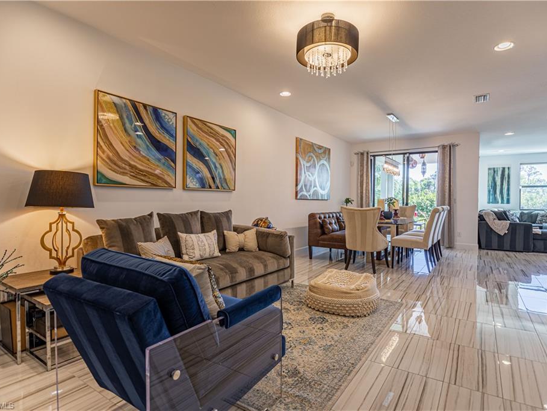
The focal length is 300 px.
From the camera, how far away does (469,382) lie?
1822mm

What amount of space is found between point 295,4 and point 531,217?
29.7ft

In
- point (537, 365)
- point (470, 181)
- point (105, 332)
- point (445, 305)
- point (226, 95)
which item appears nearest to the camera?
point (105, 332)

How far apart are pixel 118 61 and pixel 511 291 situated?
5.11m

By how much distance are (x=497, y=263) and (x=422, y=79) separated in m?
3.66

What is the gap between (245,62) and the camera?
3507 millimetres

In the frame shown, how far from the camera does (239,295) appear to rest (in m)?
2.98

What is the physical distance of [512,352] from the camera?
2188 mm

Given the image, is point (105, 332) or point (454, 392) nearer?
point (105, 332)

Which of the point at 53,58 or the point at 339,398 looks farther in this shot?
the point at 53,58

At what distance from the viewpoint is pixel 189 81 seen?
3808 mm

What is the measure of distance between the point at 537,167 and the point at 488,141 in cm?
334

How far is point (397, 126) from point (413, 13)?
413cm

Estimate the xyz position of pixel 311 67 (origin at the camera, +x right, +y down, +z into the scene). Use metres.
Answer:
(0.43, -1.55, 3.41)

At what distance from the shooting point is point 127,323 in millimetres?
1053

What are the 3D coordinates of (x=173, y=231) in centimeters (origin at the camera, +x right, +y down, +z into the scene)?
(-103, 26, 316)

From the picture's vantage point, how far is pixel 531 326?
8.62ft

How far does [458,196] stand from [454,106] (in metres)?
2.91

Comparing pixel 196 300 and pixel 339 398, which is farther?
pixel 339 398

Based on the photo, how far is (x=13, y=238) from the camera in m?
2.43

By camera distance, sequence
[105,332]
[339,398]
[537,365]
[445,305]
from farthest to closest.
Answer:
[445,305]
[537,365]
[339,398]
[105,332]

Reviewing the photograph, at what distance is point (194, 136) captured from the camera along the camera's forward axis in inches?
151

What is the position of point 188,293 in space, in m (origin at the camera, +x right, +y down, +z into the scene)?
(-0.33, 0.34, 1.18)
